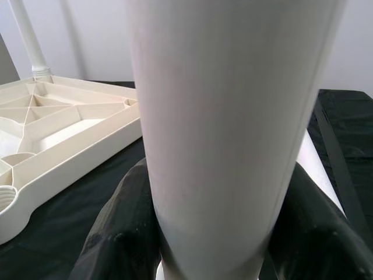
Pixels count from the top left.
[INFO] camera range to the leg seen at (228, 116) (centimeters): 5.1
[INFO] the leg seen at (228, 116) to pixel (345, 117) straight line (centimeters): 47.1
[INFO] shallower of pixel (345, 117) and pixel (229, 247): pixel (229, 247)
[INFO] pixel (90, 140) observed depth (centimeters): 36.8
[INFO] pixel (45, 271) camera distance (centimeters): 18.9
[INFO] pixel (114, 149)/pixel (68, 160) closer to camera: pixel (68, 160)
[INFO] pixel (130, 126) distance from viewpoint (centimeters): 37.7
